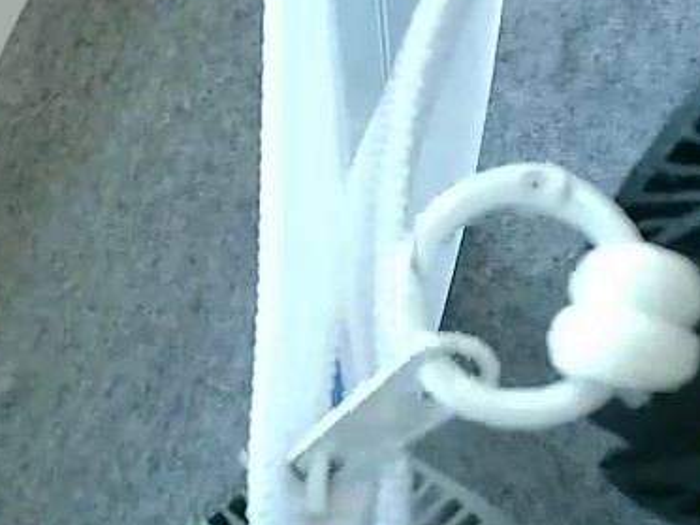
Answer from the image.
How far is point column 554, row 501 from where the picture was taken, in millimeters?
The depth is 245 mm.
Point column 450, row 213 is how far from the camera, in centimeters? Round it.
That's 8 cm.
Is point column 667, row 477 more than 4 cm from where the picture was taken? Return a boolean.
true
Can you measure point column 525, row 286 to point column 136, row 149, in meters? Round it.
approx 0.19 m
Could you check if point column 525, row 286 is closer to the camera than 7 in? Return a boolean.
false
